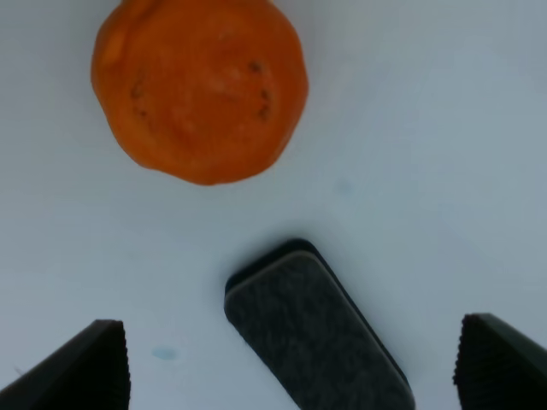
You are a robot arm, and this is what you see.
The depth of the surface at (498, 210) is 20 cm.
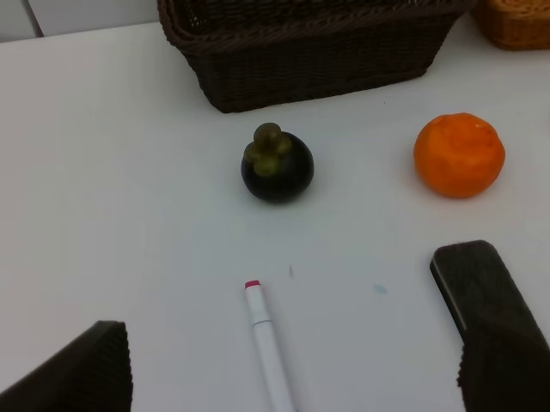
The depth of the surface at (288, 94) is 51 cm.
